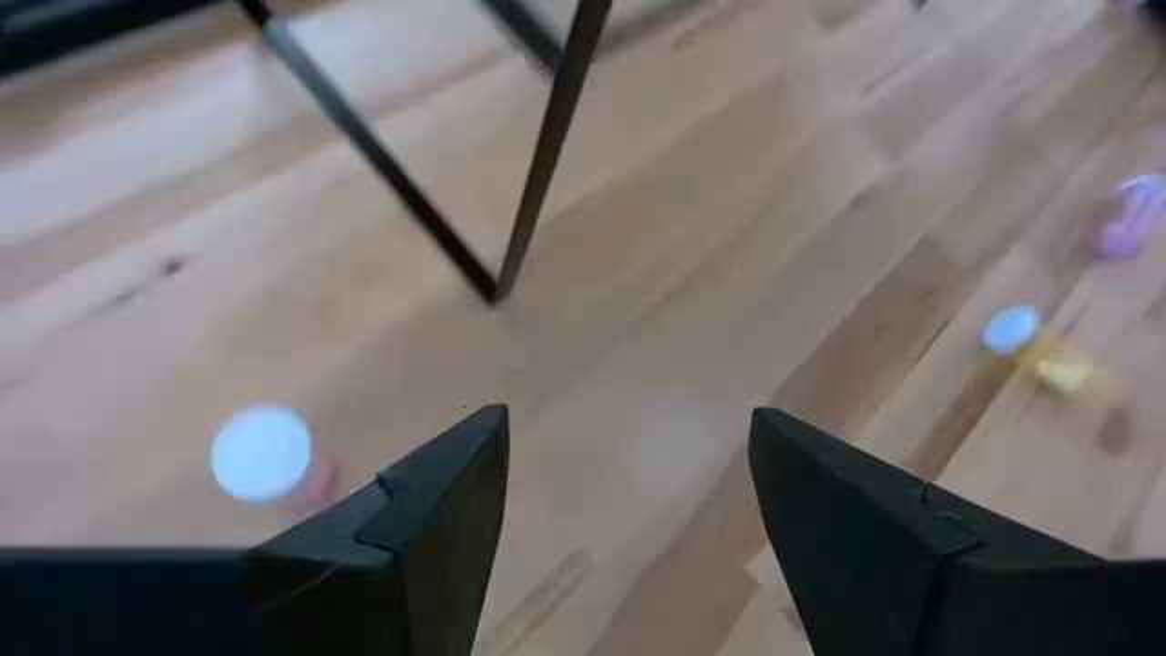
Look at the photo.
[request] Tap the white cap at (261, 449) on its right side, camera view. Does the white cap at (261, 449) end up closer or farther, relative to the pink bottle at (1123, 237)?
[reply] farther
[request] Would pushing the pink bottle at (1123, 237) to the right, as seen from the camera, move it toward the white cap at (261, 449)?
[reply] no
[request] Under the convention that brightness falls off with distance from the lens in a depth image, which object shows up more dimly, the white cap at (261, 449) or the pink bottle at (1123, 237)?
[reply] the pink bottle
